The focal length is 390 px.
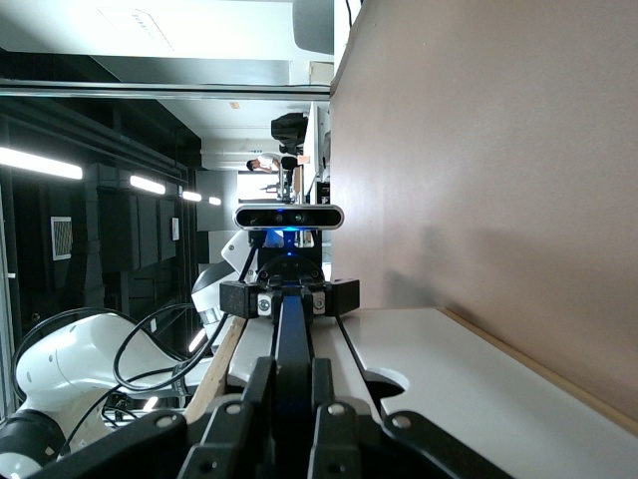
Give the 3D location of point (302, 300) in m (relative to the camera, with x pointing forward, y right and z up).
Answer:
(0.283, -0.014, -0.044)

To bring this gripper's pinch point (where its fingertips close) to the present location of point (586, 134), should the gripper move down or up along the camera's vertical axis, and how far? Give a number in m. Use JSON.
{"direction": "up", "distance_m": 0.120}

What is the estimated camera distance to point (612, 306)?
0.20 meters

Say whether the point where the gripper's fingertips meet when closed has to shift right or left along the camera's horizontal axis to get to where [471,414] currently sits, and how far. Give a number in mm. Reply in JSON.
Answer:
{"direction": "right", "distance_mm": 81}

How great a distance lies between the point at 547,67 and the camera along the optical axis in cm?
24.4

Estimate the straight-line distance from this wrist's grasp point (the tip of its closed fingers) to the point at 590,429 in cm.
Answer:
13.4

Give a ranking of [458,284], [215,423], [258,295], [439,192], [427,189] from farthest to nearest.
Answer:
[427,189] → [439,192] → [458,284] → [258,295] → [215,423]

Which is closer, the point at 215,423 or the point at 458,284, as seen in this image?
the point at 215,423

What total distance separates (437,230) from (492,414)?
27.1 cm

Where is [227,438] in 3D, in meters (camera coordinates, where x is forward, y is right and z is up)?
(0.104, -0.025, -0.053)

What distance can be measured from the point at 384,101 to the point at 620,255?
0.52 m

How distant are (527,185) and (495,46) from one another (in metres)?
0.12

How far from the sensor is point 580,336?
21.8 cm

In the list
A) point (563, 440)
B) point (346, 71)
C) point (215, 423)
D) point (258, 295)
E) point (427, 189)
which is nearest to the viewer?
point (215, 423)

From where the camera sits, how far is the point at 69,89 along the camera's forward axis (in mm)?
1243

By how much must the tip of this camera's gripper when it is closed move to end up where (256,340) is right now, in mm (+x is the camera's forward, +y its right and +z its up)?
(103, -34, -9)

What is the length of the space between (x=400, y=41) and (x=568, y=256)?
0.45 m

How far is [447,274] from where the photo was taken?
40.2 cm

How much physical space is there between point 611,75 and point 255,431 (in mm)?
236

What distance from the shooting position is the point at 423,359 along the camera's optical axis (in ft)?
0.81

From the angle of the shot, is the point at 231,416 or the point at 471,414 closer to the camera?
the point at 231,416

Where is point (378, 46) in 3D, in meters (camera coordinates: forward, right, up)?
(0.692, 0.102, 0.351)

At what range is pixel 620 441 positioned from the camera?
163 millimetres

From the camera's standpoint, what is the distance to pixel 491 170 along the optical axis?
1.029 ft

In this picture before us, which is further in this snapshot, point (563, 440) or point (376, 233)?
point (376, 233)

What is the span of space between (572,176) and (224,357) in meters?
0.24

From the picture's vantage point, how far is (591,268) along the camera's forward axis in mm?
210
